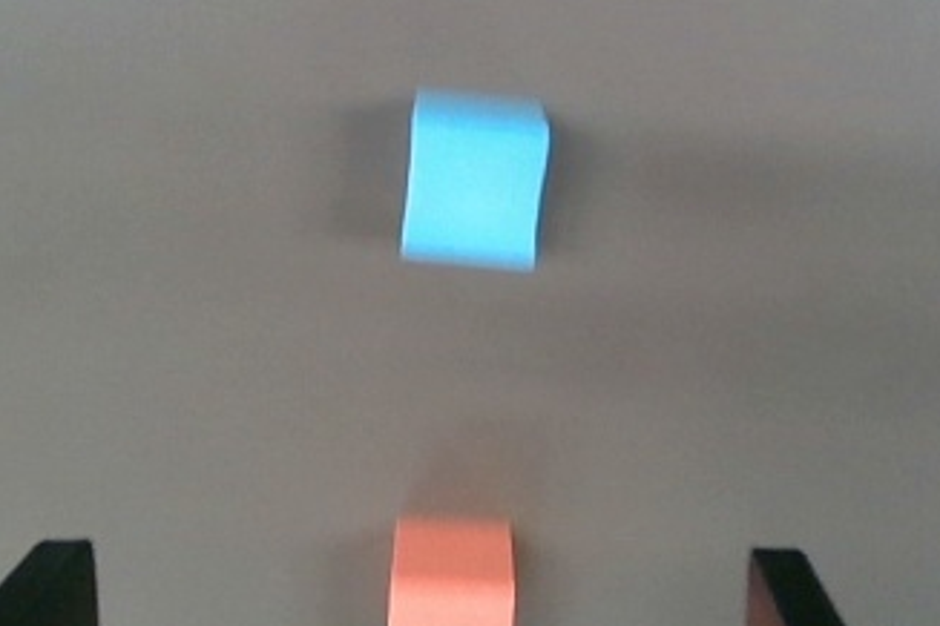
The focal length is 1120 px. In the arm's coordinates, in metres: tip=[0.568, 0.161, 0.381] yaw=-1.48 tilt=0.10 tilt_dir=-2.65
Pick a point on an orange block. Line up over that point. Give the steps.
Orange block: pixel (449, 610)
Going straight down, the gripper lands at: (444, 153)
Error right in the picture: about -0.003 m
Error up in the picture: about -0.226 m
Picture right, in the arm's axes = (cos(yaw), sin(yaw)) = (cos(-1.48), sin(-1.48)) = (0.091, -0.996)
Picture up, in the arm's axes = (-sin(yaw), cos(yaw)) = (0.996, 0.091)
Move = error right * picture right + error up * picture up = -0.003 * (0.091, -0.996) + (-0.226) * (0.996, 0.091) = (-0.225, -0.018) m
Target = tip + move = (0.568, 0.161) + (-0.225, -0.018) = (0.343, 0.143) m
Distance to move = sqrt((-0.225)^2 + (-0.018)^2) = 0.226 m
Already lined up (within 0.02 m)? 0.226 >= 0.02, so no
